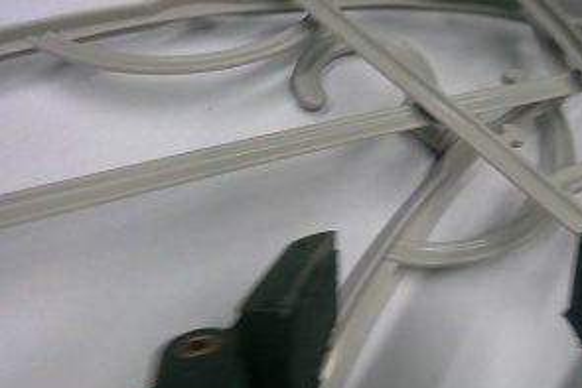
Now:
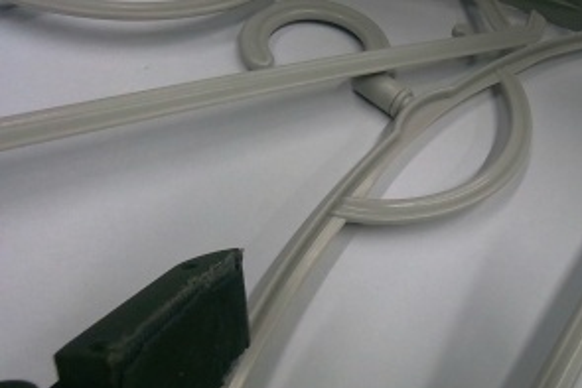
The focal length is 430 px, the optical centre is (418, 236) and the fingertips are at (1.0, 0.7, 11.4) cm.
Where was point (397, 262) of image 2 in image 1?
[444, 303]
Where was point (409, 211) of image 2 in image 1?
[456, 255]
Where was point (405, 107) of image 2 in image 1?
[452, 145]
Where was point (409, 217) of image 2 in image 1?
[456, 261]
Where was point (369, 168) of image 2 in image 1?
[420, 210]
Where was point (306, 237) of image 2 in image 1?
[365, 280]
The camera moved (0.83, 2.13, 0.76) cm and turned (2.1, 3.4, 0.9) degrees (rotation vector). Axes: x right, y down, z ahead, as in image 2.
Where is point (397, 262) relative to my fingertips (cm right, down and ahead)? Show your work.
Same point in image 1: (444, 303)
Lens distortion: small
With the camera's turn undone = (444, 303) rotated by (-2.1, -3.4, -0.9) degrees = (420, 319)
Shift in y = 319 − 262 = 57 px
Pixels from centre = 319 − 236 = 83 px
Depth = (focal length × move down − pixels from centre × move ahead) ÷ shift = (430 × 2.13 − 83 × 0.76) ÷ 57 = (915.9 − 63.08) ÷ 57 = 852.82 ÷ 57 = 15.0 cm
Right of the camera = (x − centre x) × depth ÷ focal length = (397 − 418) × 15.0 ÷ 430 = -0.7 cm
Down from the camera = (y − centre y) × depth ÷ focal length = (262 − 236) × 15.0 ÷ 430 = 0.9 cm
Offset = (right, down, depth) − fingertips = (-0.7, 0.9, 15.0) − (1.0, 0.7, 11.4) = (-1.7, 0.2, 3.6) cm
Between the fingers? no
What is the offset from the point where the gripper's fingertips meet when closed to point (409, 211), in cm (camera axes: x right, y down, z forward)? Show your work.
Same point in image 1: (456, 255)
Lens distortion: small
With the camera's turn undone = (456, 255) rotated by (-2.1, -3.4, -0.9) degrees = (431, 270)
Shift in y = 270 − 211 = 59 px
Pixels from centre = 270 − 236 = 34 px
Depth = (focal length × move down − pixels from centre × move ahead) ÷ shift = (430 × 2.13 − 34 × 0.76) ÷ 59 = (915.9 − 25.84) ÷ 59 = 890.06 ÷ 59 = 15.1 cm
Right of the camera = (x − centre x) × depth ÷ focal length = (409 − 418) × 15.1 ÷ 430 = -0.3 cm
Down from the camera = (y − centre y) × depth ÷ focal length = (211 − 236) × 15.1 ÷ 430 = -0.9 cm
Offset = (right, down, depth) − fingertips = (-0.3, -0.9, 15.1) − (1.0, 0.7, 11.4) = (-1.3, -1.6, 3.7) cm
Between the fingers? no
